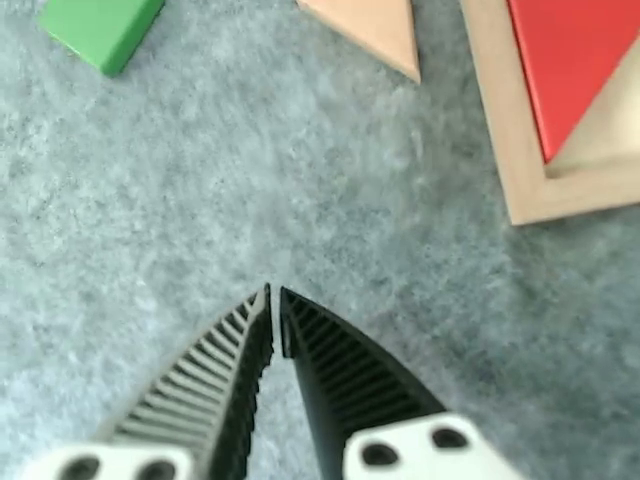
Say how far the tan triangle near (375, 25) is from the spot at pixel (403, 433).
=> My estimate is 11 centimeters.
Say how far the spot at pixel (387, 86) is from the spot at pixel (516, 136).
=> My estimate is 4 centimeters.
Say how far the spot at pixel (482, 187) is from the spot at pixel (119, 446).
=> My estimate is 12 centimeters.
Say how far the spot at pixel (450, 390) is from the spot at pixel (636, 68).
=> My estimate is 10 centimeters.
Distance from camera to the tan triangle near (375, 25): does it exceed 31 centimeters? (Y/N)
=> N
For this image, is the spot at pixel (387, 86) less than 7.9 centimeters away from the camera? (Y/N)
=> N
What's the distance to the spot at pixel (636, 68) from the camera position?
=> Maybe 12 centimeters.
I'd like to know which is nearer the camera: the spot at pixel (482, 187) or the spot at pixel (403, 433).
=> The spot at pixel (403, 433) is nearer.
